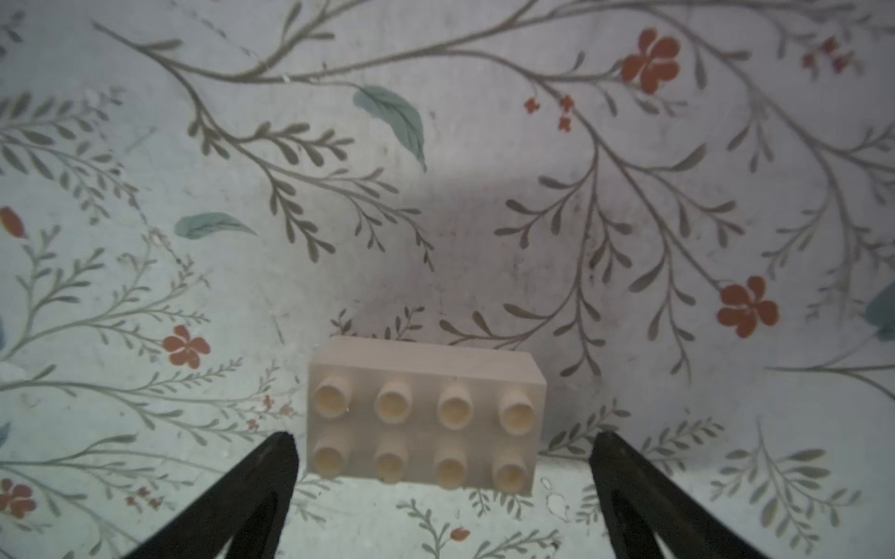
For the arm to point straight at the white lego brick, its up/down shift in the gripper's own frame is 0.019 meters up.
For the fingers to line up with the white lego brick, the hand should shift 0.006 meters left.
